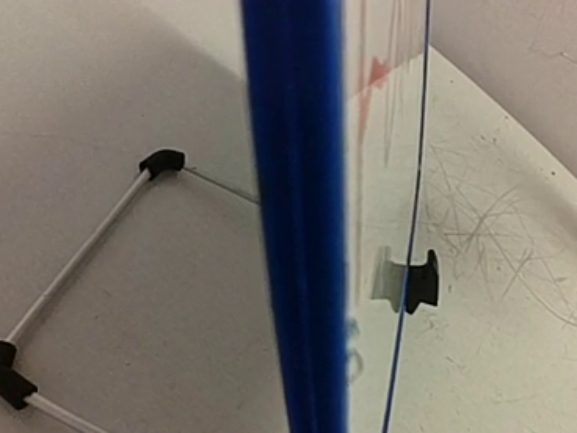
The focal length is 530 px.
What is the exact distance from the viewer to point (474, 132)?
552 mm

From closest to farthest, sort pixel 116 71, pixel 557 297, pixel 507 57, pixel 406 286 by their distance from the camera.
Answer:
pixel 406 286 → pixel 116 71 → pixel 557 297 → pixel 507 57

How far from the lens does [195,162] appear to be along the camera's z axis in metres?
0.300

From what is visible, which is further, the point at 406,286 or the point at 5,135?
the point at 406,286

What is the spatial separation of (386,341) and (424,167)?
0.202m

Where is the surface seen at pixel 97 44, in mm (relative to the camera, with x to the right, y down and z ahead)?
(-129, -115, 332)

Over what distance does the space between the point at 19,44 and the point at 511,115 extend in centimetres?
62.8

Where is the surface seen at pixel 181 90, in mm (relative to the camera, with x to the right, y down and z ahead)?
(-71, -83, 341)

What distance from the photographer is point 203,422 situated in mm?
196

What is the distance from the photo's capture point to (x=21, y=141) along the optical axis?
24.7 cm

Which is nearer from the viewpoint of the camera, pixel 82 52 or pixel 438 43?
pixel 82 52

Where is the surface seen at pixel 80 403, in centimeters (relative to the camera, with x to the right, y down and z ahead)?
(-7.7, 6.7, 17.8)

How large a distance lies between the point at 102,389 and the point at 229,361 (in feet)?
0.189

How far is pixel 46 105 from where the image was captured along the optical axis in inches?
10.69

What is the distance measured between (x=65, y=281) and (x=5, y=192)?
0.178 feet

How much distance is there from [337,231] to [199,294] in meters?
0.205

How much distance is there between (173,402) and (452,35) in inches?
26.06

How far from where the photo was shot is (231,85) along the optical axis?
1.226 ft

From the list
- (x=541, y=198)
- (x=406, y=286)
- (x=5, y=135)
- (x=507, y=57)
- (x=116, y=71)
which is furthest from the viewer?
(x=507, y=57)

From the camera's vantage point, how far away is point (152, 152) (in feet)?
0.944

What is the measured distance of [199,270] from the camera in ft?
0.815

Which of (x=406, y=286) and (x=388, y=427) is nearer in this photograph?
(x=388, y=427)

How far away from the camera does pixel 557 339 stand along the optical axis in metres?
0.359
